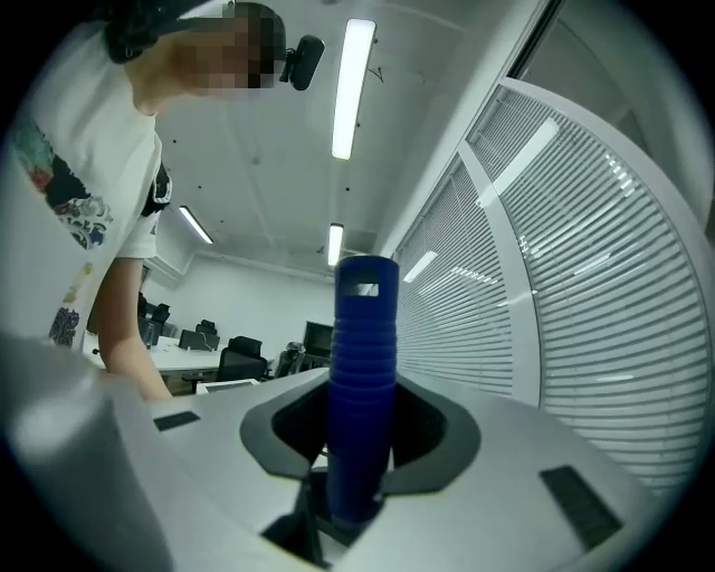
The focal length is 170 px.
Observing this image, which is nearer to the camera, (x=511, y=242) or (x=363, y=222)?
(x=511, y=242)

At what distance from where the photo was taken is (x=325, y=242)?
4258 mm

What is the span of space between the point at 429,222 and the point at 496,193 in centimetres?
68.5

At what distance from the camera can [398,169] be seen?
7.700 ft

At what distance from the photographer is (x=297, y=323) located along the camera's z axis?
4.297m

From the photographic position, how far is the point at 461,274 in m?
0.748

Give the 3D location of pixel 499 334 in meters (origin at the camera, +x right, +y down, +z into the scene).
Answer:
(0.477, 0.169, 0.462)

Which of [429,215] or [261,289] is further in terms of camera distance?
[261,289]

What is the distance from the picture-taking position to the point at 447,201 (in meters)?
0.979

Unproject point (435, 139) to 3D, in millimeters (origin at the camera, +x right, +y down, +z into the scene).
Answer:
(737, -1424, 1252)

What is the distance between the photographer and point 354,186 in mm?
2749

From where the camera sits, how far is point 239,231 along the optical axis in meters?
3.939

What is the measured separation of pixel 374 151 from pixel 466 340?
2.718 metres

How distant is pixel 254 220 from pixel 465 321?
4578mm

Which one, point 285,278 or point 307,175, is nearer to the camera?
point 307,175

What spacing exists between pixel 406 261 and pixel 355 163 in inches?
75.95

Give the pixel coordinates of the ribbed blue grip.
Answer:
(364, 379)

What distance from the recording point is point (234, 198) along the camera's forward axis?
2.968m
